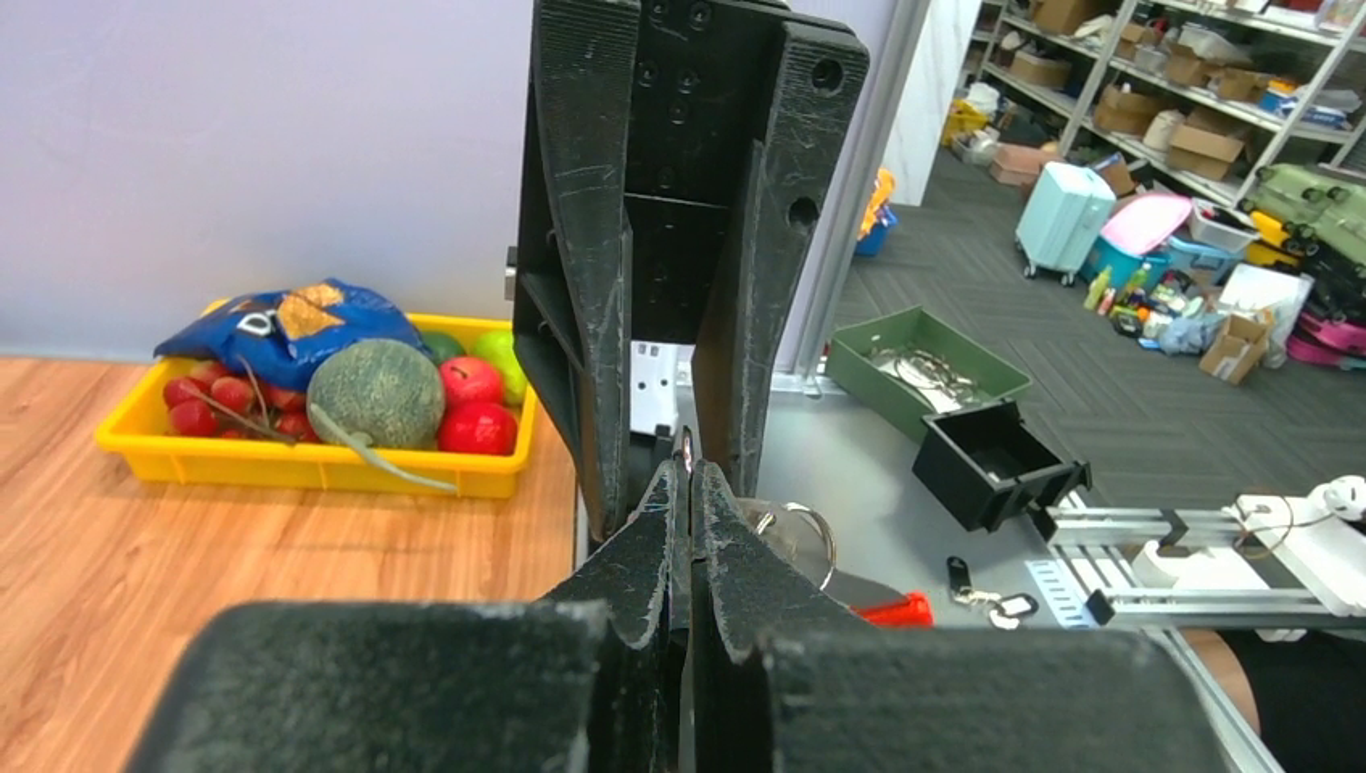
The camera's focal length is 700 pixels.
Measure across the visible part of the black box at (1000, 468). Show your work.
Actual size ~ 13.2 cm
Opposite edges: (974, 408), (1020, 512)
Apparent size = sqrt((1020 - 974)**2 + (512 - 408)**2) = 114 px
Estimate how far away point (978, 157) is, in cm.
480.4
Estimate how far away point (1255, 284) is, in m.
3.199
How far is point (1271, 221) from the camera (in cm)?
345.1
